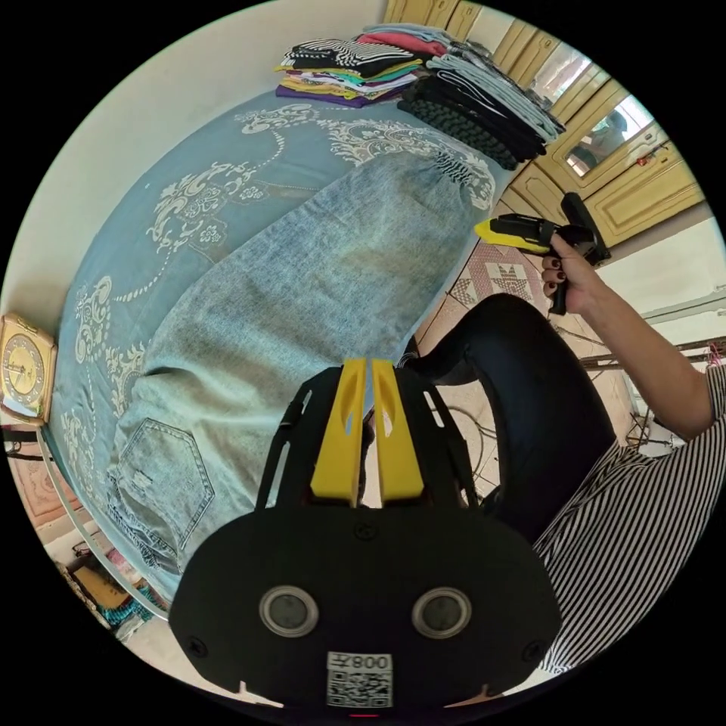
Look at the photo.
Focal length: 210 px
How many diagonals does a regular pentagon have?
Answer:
A regular pentagon has five diagonals.
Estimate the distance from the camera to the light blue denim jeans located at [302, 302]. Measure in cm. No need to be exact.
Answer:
29 centimeters.
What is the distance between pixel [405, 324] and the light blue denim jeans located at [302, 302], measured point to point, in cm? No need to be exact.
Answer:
15 centimeters.
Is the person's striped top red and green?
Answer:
No, the striped top is black and white.
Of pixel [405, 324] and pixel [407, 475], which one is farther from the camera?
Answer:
Pixel [405, 324].
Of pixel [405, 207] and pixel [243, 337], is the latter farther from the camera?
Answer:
Nope.
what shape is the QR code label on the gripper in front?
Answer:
Roughly rectangular
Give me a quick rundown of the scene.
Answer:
A pair of denim pants is laid out on a blue patterned bedspread, with stacks of folded clothes at the far end. A person beside the bed is holding a black and yellow gripper, and a similar gripper fills the foreground. Wooden cabinets with mirrors stand in the background.
